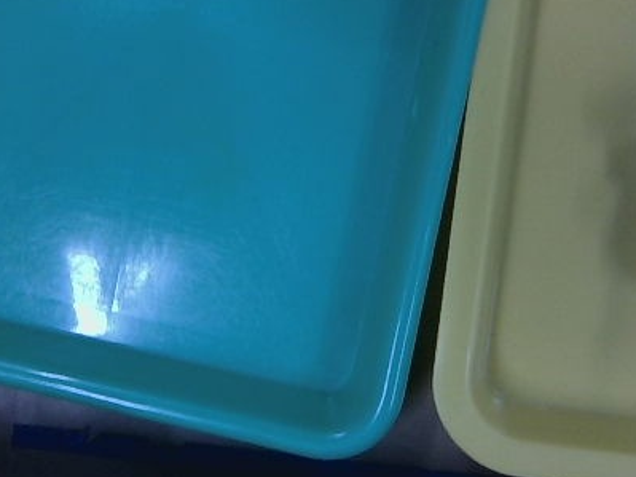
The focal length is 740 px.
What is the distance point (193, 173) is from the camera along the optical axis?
31.3 cm

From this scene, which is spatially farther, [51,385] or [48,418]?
[48,418]

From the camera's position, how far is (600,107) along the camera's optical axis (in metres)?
0.303

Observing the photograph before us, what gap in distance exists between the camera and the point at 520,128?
304 mm

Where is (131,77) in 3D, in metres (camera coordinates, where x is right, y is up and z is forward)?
(-0.078, 0.068, 0.315)

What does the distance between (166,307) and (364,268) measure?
0.085 m

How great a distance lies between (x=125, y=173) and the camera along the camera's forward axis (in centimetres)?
31.5

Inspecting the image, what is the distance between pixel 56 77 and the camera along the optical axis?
0.317 m

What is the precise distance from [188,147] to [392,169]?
86 mm

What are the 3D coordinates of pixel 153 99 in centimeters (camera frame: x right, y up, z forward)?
(-6.9, 5.8, 31.4)

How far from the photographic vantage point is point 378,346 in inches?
11.37

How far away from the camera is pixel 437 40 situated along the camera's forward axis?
0.950ft

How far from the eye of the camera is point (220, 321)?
31.3 cm

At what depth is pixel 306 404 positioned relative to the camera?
0.299m

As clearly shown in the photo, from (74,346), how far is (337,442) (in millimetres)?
117

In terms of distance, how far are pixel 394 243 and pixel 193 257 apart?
85 mm

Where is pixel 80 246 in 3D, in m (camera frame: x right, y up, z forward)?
(-0.100, -0.003, 0.317)

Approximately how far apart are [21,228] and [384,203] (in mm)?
154

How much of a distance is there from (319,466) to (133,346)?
0.094 meters
